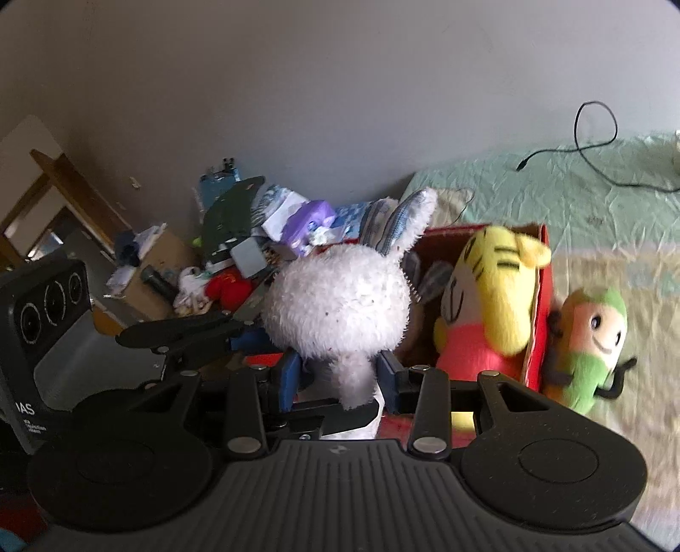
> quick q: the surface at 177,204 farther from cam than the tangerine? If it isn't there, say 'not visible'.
not visible
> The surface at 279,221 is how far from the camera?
Approximately 29.8in.
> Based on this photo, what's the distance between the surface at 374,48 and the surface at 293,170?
Approximately 18.0in.
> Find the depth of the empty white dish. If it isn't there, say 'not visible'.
not visible
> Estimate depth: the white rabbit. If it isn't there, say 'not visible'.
Approximately 5.2in.
